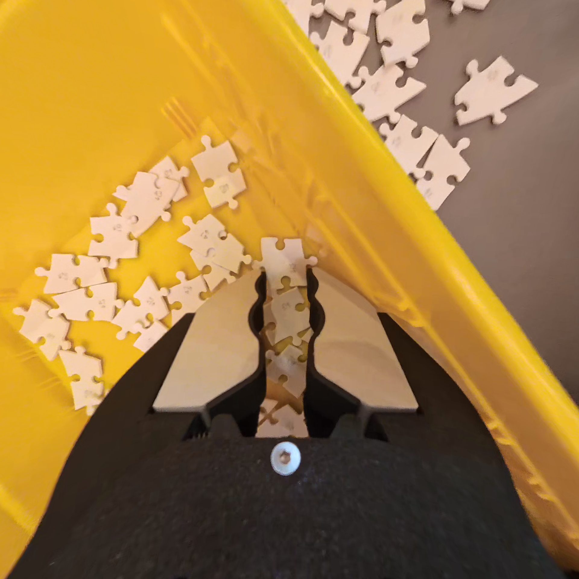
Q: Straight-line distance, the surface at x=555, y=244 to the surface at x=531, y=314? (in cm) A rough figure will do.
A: 4 centimeters.
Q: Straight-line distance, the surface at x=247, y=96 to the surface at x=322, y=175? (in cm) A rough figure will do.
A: 3 centimeters.
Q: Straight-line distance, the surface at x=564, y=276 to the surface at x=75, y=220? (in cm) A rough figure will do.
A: 29 centimeters.
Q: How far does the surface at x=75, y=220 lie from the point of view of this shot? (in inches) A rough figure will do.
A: 6 inches.
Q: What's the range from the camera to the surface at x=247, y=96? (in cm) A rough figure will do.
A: 7 centimeters.
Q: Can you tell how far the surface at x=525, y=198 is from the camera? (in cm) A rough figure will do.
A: 14 centimeters.
